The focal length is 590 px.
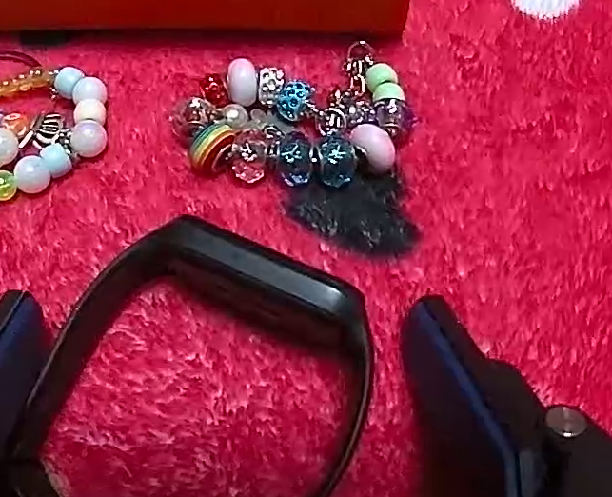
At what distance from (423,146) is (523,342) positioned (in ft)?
0.188

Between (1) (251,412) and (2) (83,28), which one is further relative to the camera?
(2) (83,28)

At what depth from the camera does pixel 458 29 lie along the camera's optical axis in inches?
6.55

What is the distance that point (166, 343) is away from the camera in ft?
0.413

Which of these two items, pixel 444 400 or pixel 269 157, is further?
pixel 269 157

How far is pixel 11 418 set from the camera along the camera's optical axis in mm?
93

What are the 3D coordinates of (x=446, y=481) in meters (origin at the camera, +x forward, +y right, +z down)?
(0.114, 0.030, 0.049)

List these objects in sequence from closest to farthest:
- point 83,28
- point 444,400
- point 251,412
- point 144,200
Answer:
point 444,400 → point 251,412 → point 144,200 → point 83,28

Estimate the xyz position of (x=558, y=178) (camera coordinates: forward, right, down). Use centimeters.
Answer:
(14.5, 6.7, -1.6)

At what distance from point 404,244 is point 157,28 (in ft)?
0.318

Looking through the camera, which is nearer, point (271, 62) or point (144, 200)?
point (144, 200)

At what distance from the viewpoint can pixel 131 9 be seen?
0.153 meters

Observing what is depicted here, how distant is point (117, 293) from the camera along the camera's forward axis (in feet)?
0.397

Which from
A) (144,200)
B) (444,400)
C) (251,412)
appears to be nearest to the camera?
(444,400)

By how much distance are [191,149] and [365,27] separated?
0.207 feet

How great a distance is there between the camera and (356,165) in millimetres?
146

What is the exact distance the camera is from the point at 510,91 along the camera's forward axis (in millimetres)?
157

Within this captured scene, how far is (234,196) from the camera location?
143 millimetres

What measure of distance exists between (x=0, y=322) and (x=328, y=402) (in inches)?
2.66

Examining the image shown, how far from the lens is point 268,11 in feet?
0.506

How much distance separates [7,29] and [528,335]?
0.177 meters

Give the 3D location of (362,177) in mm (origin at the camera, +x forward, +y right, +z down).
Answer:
(147, 14, -18)
